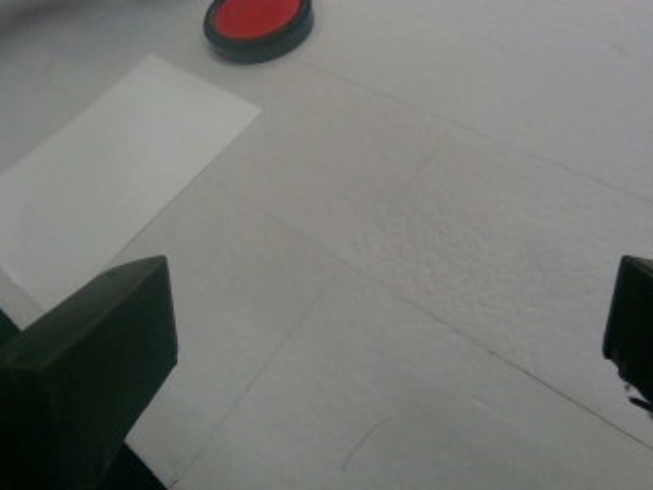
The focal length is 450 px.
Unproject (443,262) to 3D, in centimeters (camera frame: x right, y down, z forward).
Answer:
(4.9, 0.7, 18.3)

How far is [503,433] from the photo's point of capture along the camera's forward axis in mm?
148

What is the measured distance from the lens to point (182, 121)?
0.256 meters

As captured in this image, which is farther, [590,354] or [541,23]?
[541,23]

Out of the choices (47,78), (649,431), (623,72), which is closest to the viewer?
(649,431)

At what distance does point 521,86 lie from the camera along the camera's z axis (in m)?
0.221

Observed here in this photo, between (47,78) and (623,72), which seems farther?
(47,78)

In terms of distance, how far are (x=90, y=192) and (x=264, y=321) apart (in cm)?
12.9

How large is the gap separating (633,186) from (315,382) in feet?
0.514

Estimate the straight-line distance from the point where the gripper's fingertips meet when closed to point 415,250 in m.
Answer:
0.080

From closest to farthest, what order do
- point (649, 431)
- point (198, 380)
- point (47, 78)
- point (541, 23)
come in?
point (649, 431), point (198, 380), point (541, 23), point (47, 78)

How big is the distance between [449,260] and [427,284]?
0.048 feet

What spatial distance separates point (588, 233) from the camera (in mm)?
176

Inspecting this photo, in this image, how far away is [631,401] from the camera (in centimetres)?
14.4

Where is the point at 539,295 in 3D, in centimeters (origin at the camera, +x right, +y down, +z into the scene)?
(8.3, 1.9, 16.8)

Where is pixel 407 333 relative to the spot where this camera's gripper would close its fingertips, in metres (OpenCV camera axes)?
(0.017, 0.028, 0.060)

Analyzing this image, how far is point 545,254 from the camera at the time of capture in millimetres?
176

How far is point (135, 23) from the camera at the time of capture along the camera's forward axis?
31.4 centimetres

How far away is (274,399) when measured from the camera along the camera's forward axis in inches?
6.70

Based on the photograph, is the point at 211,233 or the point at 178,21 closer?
the point at 211,233

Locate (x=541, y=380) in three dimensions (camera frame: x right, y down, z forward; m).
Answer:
(0.077, 0.048, 0.154)

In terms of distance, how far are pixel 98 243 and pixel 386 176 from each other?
5.72 inches

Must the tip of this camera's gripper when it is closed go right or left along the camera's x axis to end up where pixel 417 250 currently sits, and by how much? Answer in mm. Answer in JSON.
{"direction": "right", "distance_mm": 25}

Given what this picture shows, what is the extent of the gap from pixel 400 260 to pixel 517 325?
2.07 inches

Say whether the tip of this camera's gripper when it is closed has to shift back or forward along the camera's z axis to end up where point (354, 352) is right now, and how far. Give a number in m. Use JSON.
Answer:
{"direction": "forward", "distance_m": 0.061}

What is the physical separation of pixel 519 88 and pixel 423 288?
0.121 meters

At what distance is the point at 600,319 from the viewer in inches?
6.28
